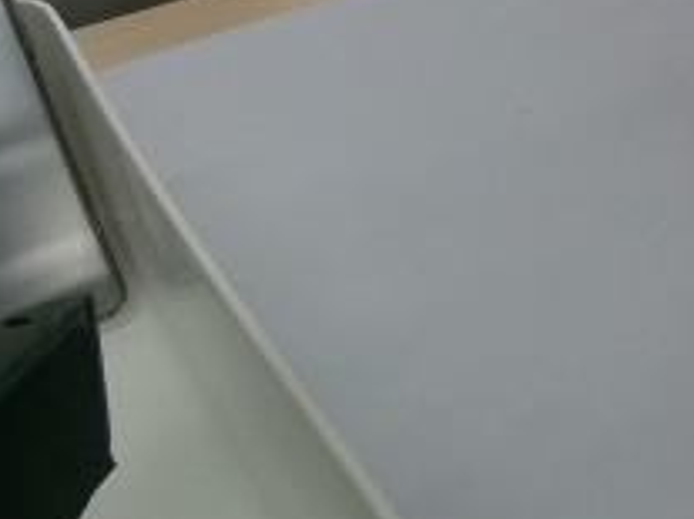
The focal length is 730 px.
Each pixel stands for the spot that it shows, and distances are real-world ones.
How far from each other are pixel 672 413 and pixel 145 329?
18.7 cm

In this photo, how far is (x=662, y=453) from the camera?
231 millimetres

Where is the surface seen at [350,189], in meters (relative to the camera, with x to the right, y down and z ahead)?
(0.002, -0.031, 0.328)

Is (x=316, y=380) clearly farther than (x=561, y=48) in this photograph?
No

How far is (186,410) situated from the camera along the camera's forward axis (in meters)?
0.243

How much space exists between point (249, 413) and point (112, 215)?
121 mm

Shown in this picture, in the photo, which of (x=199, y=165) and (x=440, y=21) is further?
(x=440, y=21)

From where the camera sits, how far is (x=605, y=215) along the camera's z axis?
0.313 meters

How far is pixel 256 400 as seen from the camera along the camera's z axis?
0.172 m

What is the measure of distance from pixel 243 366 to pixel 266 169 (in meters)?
0.185

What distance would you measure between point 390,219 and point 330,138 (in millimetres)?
65

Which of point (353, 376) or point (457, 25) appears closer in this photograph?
point (353, 376)

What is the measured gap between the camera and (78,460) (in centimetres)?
8.6

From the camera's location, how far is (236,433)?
0.732 feet

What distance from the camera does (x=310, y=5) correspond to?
502mm

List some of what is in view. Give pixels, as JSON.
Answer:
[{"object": "white oblong tray", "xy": [202, 376]}]

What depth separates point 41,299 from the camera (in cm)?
26.1

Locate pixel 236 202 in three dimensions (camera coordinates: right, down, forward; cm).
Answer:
(-4.9, -2.5, 32.4)
